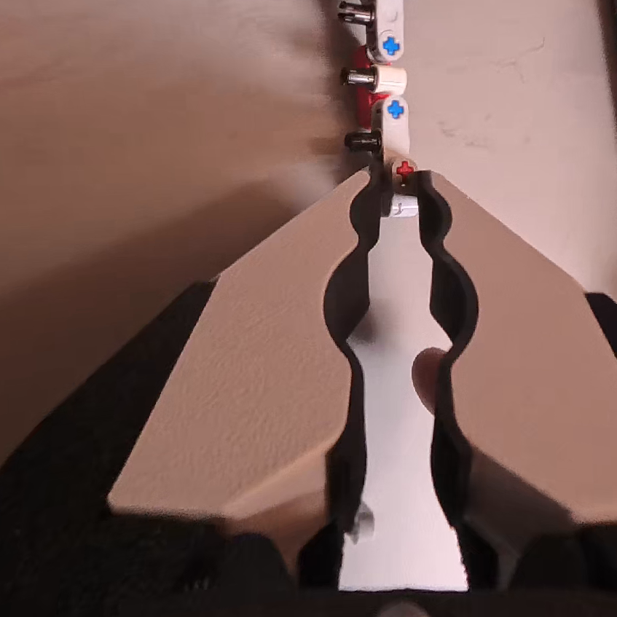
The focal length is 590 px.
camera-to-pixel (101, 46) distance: 14.7 cm
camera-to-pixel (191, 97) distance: 15.1 cm
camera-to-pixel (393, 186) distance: 14.6 cm
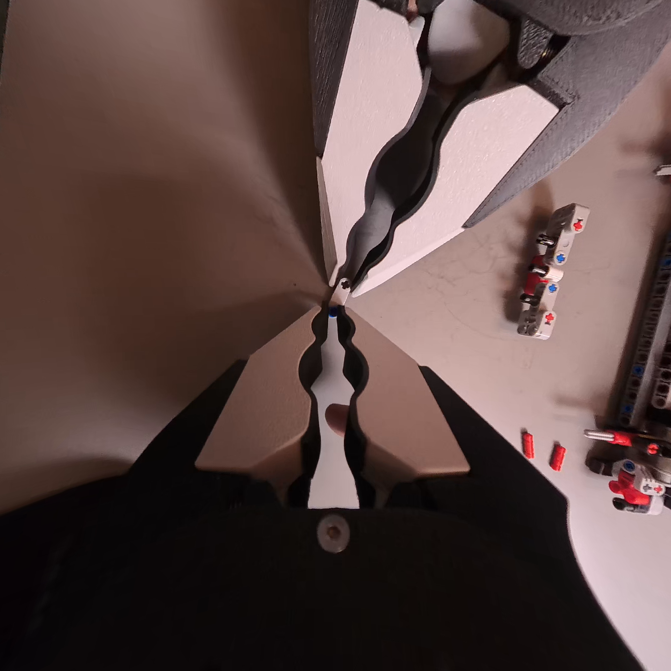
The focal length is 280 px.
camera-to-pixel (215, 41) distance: 14.1 cm
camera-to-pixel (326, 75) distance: 8.7 cm
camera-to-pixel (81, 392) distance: 15.5 cm
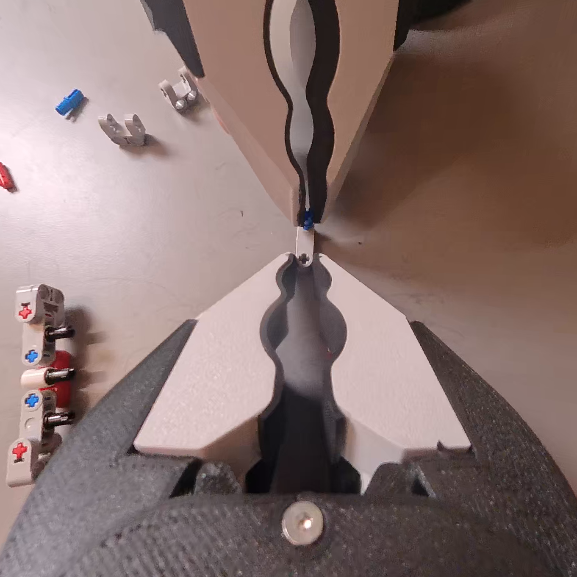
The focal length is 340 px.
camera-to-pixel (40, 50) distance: 19.3 cm
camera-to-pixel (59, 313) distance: 14.7 cm
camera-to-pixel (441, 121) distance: 17.3 cm
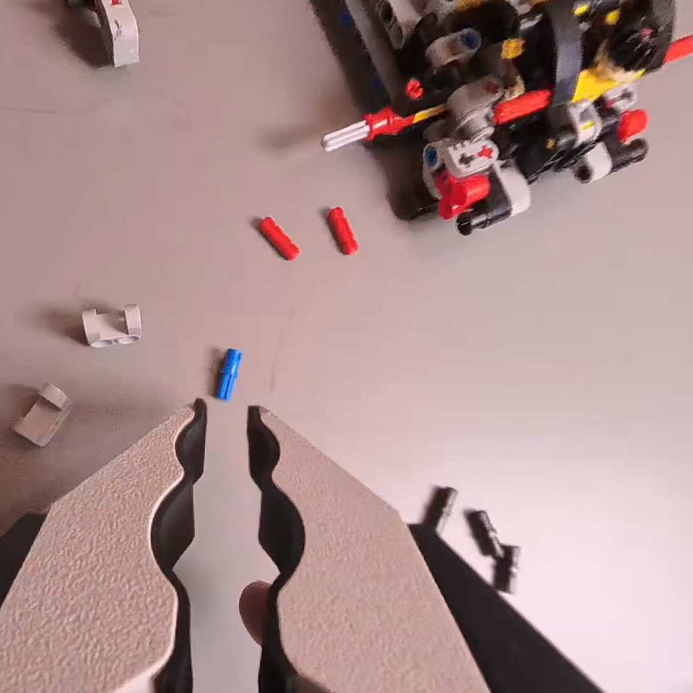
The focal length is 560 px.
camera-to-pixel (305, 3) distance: 22.5 cm
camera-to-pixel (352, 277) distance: 20.3 cm
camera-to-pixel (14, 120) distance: 17.7 cm
